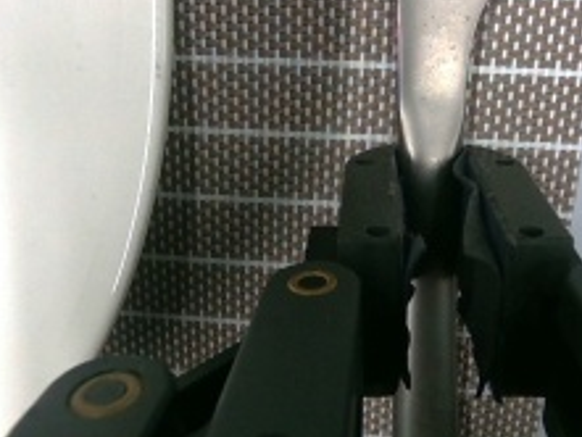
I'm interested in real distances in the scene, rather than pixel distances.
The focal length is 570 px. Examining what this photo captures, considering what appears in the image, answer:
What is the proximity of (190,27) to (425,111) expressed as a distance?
0.048 metres

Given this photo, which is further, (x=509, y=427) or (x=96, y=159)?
(x=509, y=427)

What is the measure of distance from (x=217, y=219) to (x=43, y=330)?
0.037 m

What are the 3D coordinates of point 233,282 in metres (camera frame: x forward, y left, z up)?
(0.127, 0.012, -0.014)

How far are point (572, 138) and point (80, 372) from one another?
0.090 m

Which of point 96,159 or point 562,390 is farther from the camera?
point 96,159

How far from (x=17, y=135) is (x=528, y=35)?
9.1 cm

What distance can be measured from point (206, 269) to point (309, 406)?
7.4 cm

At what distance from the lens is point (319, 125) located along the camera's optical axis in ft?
0.367

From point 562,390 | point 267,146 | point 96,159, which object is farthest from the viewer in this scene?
point 267,146

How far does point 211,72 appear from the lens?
0.371 feet

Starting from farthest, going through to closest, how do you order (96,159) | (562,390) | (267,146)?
(267,146), (96,159), (562,390)

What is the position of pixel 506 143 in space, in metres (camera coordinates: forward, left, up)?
(0.104, -0.041, 0.014)

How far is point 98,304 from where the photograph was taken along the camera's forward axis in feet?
0.324

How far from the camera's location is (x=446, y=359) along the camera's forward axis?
0.324 ft

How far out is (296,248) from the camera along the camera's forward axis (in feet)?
0.398

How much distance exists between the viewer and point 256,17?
10.8cm

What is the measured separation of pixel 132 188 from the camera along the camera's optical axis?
0.090 m

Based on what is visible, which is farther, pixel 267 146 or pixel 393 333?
pixel 267 146

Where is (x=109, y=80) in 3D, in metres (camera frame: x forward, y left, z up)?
(0.090, 0.026, 0.020)

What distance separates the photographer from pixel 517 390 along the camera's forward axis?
7.8 centimetres

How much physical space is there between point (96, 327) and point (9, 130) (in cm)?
3.7

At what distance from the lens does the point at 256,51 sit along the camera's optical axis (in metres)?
0.110
